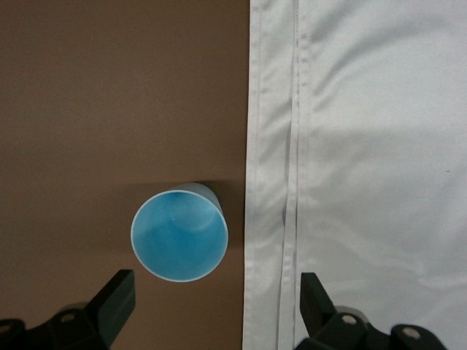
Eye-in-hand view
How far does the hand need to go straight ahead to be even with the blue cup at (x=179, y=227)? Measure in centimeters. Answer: 14.2
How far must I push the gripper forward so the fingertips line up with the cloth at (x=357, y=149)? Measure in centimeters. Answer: 13.8
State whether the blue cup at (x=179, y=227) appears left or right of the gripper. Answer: left
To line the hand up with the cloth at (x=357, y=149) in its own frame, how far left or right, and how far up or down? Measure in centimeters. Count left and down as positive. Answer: [-13.7, -8.1]
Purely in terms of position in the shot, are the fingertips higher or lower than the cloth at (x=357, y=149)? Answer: lower
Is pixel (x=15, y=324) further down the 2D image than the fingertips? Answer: yes
